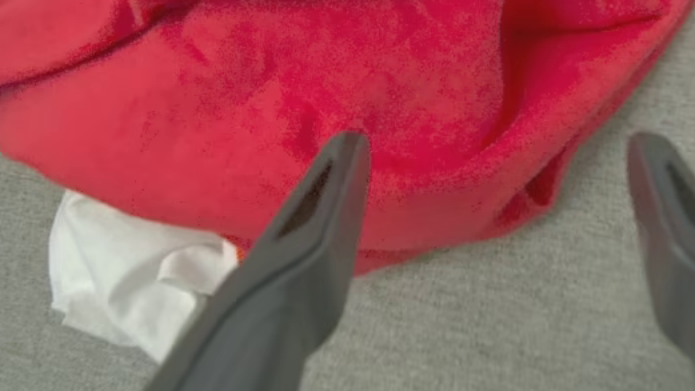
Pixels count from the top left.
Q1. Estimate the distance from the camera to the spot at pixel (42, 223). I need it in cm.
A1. 22.4

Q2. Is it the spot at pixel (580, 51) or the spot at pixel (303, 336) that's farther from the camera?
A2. spot at pixel (580, 51)

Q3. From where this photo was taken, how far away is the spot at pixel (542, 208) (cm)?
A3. 16.3

